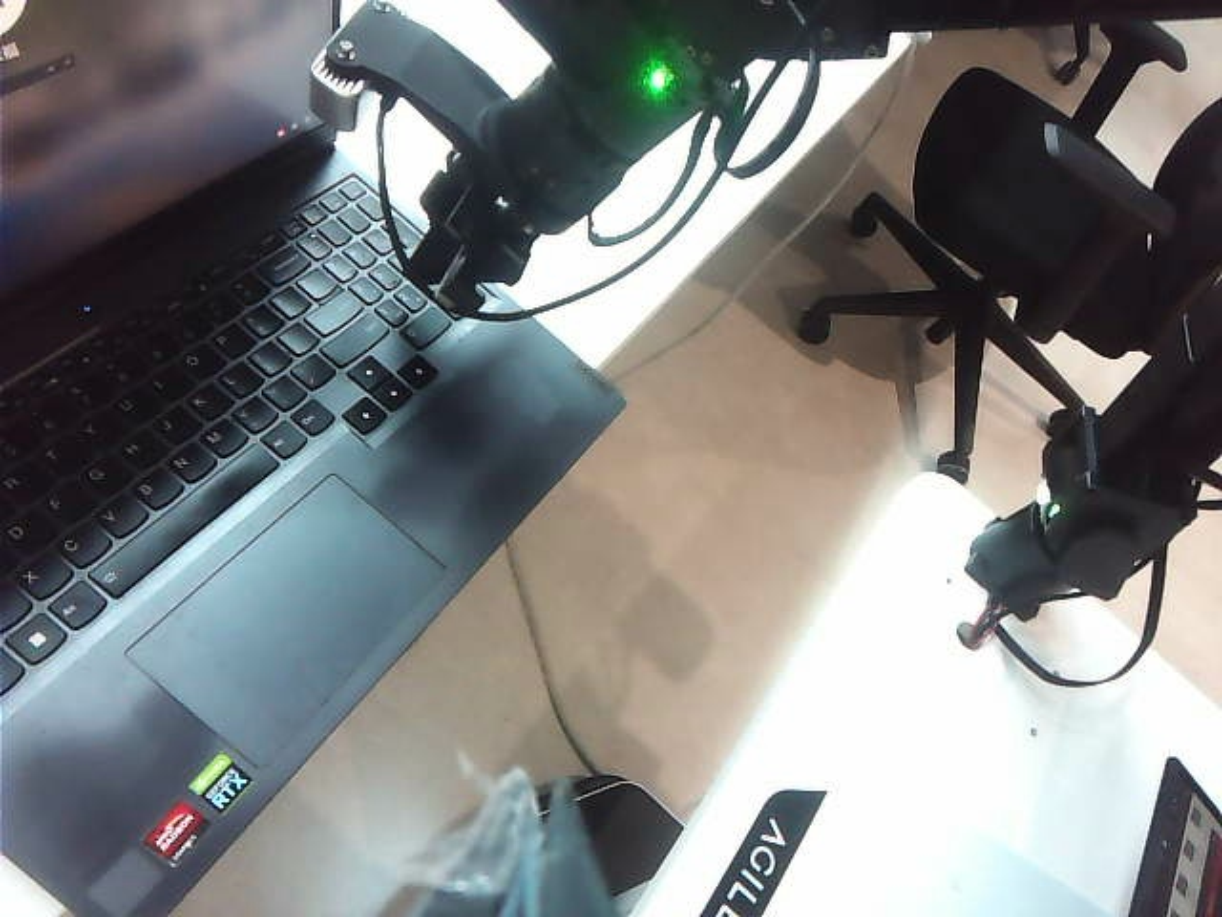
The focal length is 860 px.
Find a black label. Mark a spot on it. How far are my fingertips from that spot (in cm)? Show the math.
Where the fingertips would meet: pixel (542, 808), depth ≈ 9.5 cm
Black label: pixel (766, 854), depth ≈ 45.1 cm
Forward = object depth - fingertip depth = 45.1 - 9.5 = 35.6 cm
Right of the fingertips ≈ 8.1 cm
Down from the fingertips ≈ 16.6 cm
Total distance = √(forward² + right² + down²) = √(35.6² + 8.1² + 16.6²) = 40.1 cm
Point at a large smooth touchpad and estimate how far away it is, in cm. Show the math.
Location: (270, 639)
Edge pixels: (195, 711), (379, 515)
Size in pixels = √((379 - 195)² + (711 - 515)²) = 269 px
Actual size ≈ 11.8 cm
Depth = focal length × actual size / size in pixels = 860 × 11.8 / 269 = 37.7 cm
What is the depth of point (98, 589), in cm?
37.1
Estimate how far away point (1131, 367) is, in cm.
204.7
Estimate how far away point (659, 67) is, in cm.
33.0
